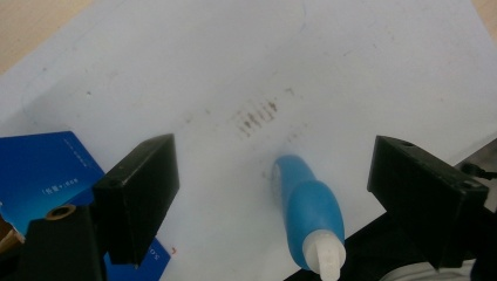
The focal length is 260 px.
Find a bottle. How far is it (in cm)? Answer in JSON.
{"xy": [306, 199], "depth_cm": 23.3}
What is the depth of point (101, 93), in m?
0.366
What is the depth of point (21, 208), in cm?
24.0
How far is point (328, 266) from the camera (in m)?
0.192
